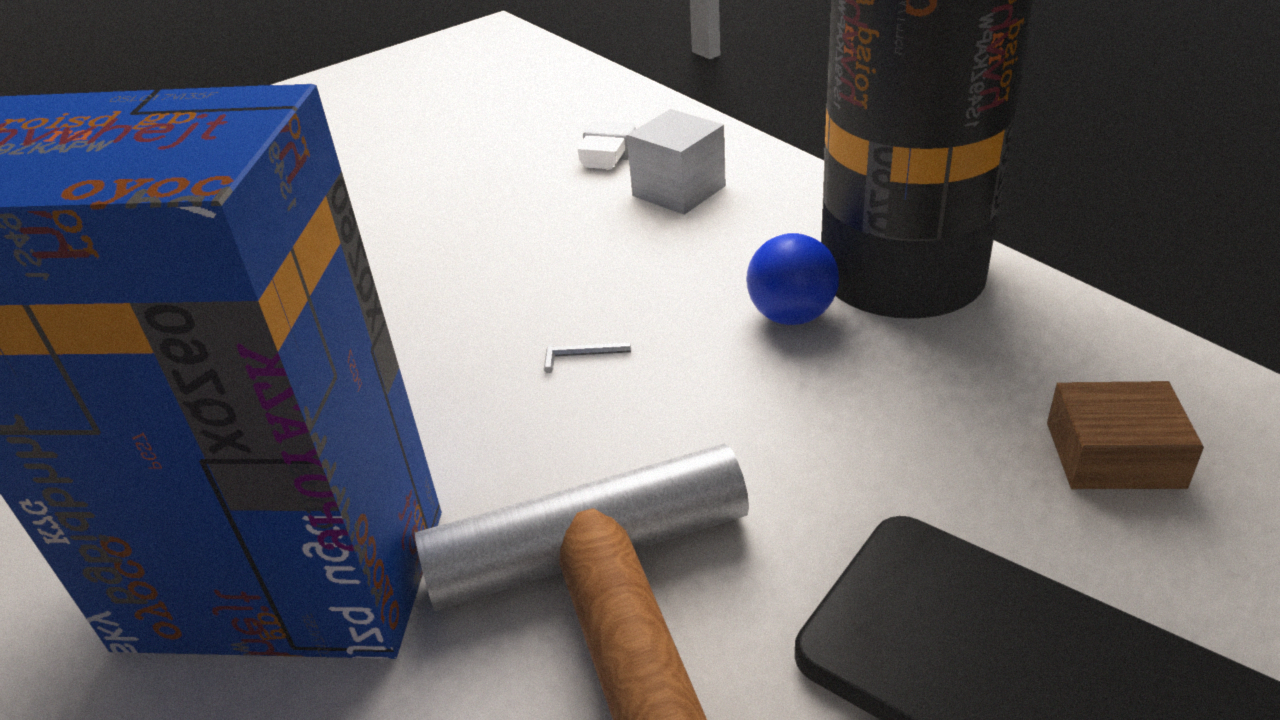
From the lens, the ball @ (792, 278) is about 0.413 m away.
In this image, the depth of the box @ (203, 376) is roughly 0.247 m.
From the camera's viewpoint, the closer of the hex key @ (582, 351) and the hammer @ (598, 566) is the hammer.
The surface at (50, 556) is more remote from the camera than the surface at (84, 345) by 0.055 m.
